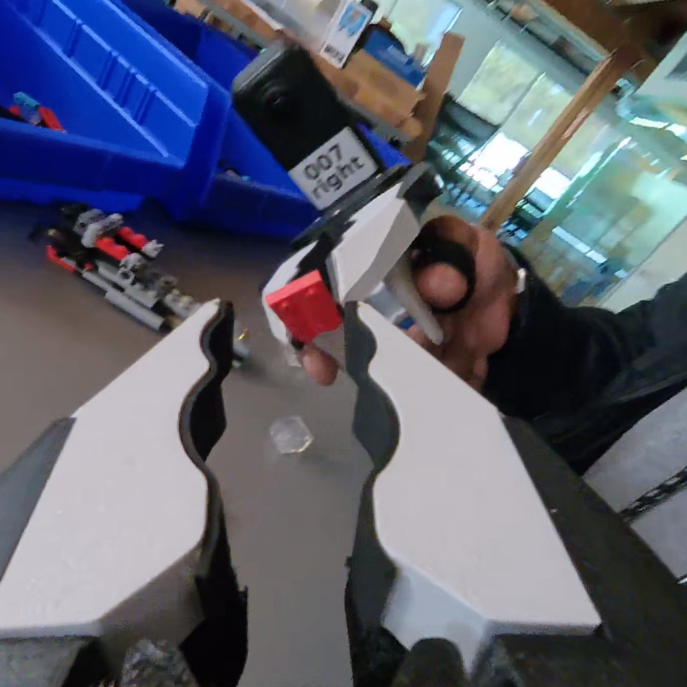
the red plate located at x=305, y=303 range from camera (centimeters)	15.6
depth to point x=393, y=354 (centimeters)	11.2
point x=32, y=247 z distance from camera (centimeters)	28.4
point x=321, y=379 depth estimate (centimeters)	23.1
